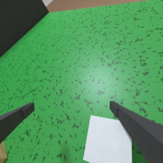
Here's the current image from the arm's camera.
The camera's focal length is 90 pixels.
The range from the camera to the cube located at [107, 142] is three inches.
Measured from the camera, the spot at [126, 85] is six inches away.
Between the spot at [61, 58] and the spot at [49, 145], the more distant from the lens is the spot at [61, 58].
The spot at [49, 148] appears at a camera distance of six inches.
